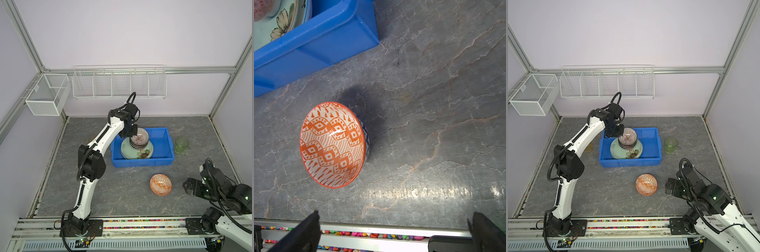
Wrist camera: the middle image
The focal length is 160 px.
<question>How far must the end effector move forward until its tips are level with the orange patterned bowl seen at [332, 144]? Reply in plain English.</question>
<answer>Something like 0.176 m.</answer>
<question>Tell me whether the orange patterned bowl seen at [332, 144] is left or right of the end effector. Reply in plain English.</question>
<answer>I'm going with left.</answer>
